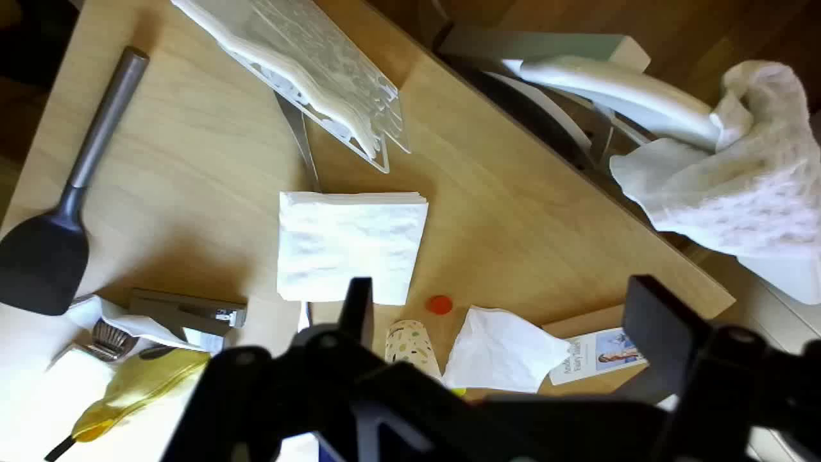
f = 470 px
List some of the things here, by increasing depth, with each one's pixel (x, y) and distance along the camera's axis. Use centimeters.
white chair: [603, 76], 33.8 cm
white cloth: [758, 195], 40.3 cm
metal knife: [295, 119], 49.8 cm
black spatula: [43, 259], 53.4 cm
white cloth: [326, 241], 55.6 cm
crumpled white napkin: [85, 312], 60.2 cm
yellow plastic pouch: [146, 376], 61.5 cm
white cloth: [76, 379], 65.0 cm
red bottle cap: [440, 305], 67.2 cm
white cloth: [499, 350], 72.8 cm

